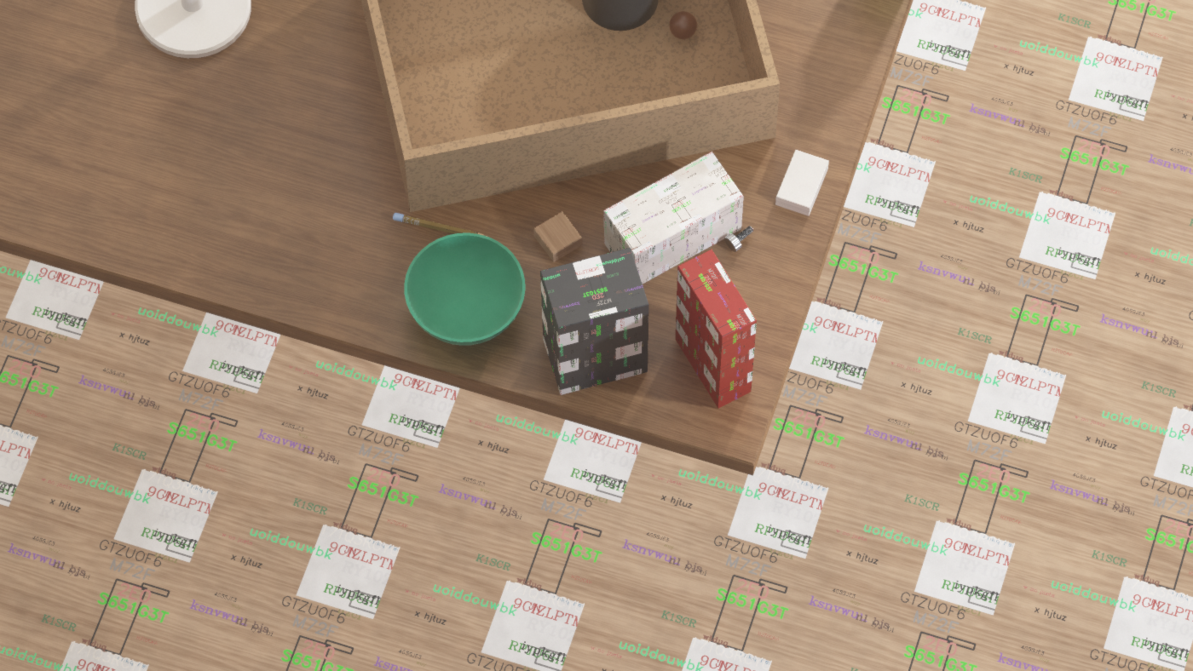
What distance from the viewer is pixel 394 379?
4919 millimetres

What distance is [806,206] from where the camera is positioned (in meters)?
4.084

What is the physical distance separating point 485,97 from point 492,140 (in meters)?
0.164

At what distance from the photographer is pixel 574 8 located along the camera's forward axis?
165.58 inches

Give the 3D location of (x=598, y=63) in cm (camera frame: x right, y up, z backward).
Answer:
(0.2, 29.4, -417.7)

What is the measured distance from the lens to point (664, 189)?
4028mm

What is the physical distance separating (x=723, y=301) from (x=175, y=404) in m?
1.240

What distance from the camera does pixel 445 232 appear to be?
4096mm

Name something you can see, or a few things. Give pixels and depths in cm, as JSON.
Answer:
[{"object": "bolt", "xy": [736, 239], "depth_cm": 407.0}, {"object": "pencil", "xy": [431, 224], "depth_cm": 409.1}]

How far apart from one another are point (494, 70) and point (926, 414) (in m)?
0.973

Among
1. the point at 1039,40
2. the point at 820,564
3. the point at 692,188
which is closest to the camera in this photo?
the point at 692,188

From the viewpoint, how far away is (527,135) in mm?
4010

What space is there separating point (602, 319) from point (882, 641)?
1.033 metres

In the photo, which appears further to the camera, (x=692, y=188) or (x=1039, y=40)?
(x=1039, y=40)

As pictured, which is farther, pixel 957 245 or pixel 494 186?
pixel 957 245

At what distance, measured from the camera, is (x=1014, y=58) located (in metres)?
5.110

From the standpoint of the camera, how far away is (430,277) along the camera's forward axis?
4055 millimetres

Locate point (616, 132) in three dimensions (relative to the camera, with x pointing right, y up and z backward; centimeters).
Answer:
(2.1, 21.3, -404.8)
